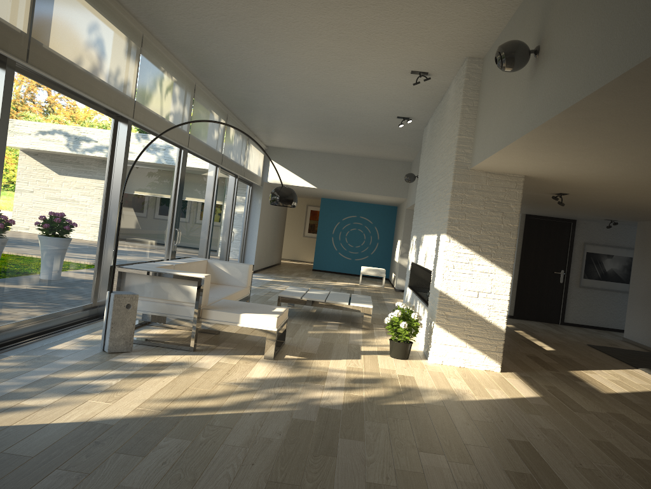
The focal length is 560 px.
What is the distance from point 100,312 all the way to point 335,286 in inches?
290

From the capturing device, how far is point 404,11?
15.3 ft

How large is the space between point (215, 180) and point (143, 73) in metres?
3.67

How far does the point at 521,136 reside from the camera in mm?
3791

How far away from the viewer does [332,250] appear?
55.2ft

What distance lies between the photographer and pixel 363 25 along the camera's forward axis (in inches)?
200

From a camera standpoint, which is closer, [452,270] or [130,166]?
[452,270]

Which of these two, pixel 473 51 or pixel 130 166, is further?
pixel 130 166

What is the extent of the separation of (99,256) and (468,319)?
150 inches

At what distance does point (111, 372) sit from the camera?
13.0 feet

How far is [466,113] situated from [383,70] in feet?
4.11

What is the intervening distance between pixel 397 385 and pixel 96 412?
2346mm

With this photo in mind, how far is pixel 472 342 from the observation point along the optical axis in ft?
18.3

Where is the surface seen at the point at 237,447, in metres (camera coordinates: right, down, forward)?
(-0.45, 1.09, 2.91)

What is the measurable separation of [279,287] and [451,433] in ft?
25.2

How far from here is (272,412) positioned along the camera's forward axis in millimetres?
3536

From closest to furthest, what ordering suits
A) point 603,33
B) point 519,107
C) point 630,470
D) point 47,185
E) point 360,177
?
point 603,33 → point 630,470 → point 519,107 → point 47,185 → point 360,177

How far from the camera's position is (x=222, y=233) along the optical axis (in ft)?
35.9

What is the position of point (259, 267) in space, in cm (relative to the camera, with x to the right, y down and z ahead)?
(-167, 77, 1432)

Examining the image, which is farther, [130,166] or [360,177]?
[360,177]

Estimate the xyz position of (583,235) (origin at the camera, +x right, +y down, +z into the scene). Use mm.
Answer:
(4747, -24, 10380)

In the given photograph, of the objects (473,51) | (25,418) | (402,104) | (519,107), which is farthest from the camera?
(402,104)

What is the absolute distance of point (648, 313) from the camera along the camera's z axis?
853 centimetres
